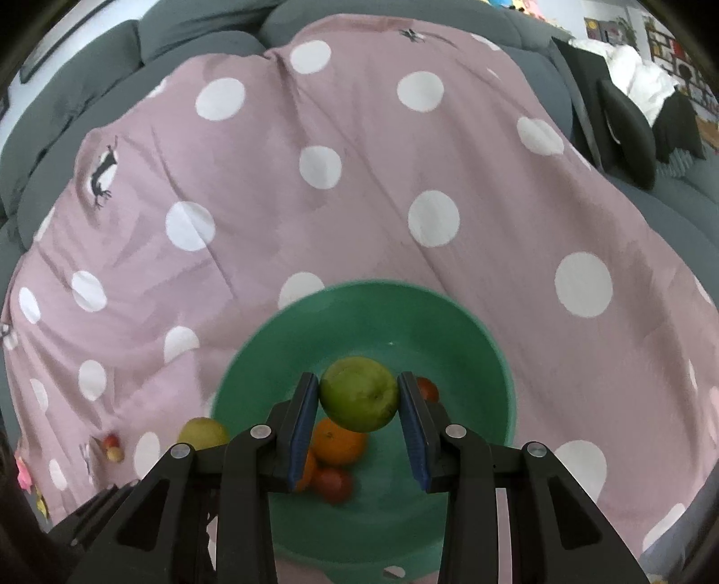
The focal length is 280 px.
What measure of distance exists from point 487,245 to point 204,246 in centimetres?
34.8

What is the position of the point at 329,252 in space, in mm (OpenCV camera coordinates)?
(-39, -75, 367)

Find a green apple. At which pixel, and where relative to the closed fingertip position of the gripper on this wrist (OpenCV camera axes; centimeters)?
(360,393), offset (0.0, -0.4, -2.6)

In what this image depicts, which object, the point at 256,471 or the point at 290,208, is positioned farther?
the point at 290,208

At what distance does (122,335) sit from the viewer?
0.312 meters

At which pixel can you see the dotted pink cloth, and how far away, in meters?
[360, 180], 0.349 meters

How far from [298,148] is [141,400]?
0.416 metres

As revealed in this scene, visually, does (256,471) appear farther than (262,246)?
No

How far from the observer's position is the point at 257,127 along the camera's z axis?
0.284 meters

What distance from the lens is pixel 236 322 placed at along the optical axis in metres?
0.360

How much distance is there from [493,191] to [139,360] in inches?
21.60

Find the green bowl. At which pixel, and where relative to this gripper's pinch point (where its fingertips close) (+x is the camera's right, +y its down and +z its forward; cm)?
[468,342], offset (7.5, -1.3, 5.3)

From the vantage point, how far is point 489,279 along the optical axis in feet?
0.905

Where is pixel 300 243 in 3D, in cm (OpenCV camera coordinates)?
(-8.0, -8.9, 37.1)

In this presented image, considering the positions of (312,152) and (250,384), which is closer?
(250,384)

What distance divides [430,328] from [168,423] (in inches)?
13.25

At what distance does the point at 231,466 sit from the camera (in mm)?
61

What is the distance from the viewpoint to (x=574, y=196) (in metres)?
0.217

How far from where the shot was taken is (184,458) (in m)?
0.061

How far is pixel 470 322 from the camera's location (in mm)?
172
